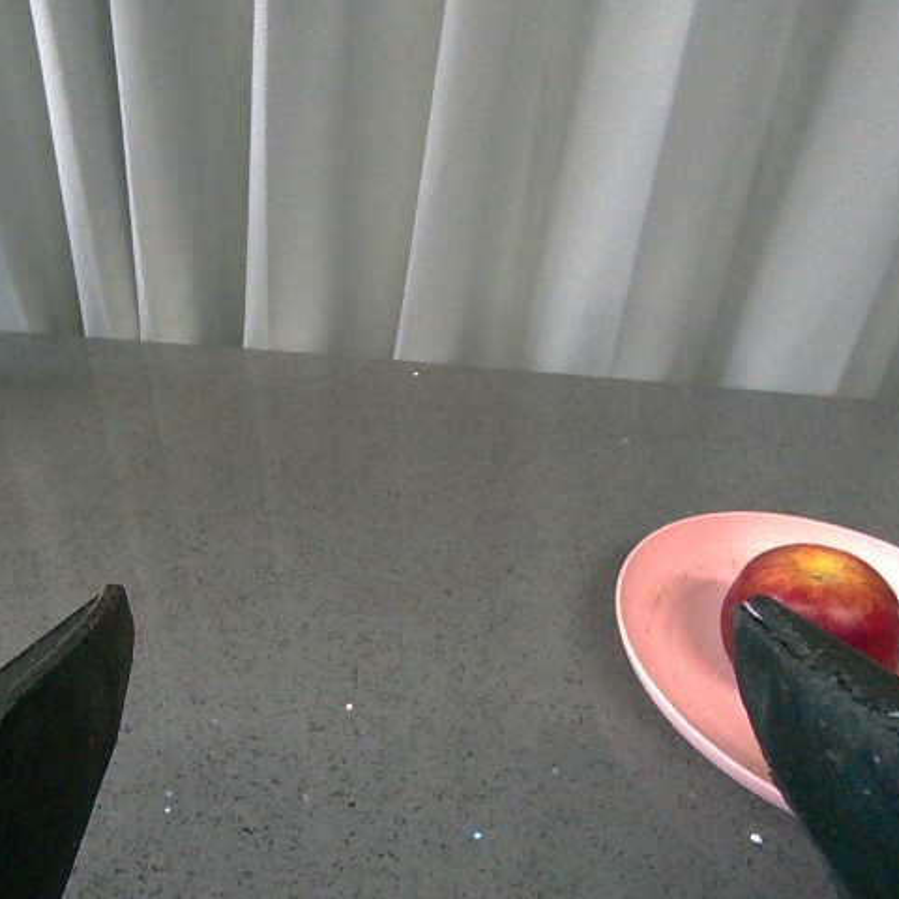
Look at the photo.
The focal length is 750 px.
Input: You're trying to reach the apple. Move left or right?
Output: right
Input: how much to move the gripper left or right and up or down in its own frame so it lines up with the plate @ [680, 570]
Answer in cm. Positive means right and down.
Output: [19.4, 22.2]
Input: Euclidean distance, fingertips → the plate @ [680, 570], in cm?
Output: 41.3
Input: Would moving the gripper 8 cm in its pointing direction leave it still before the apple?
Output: yes
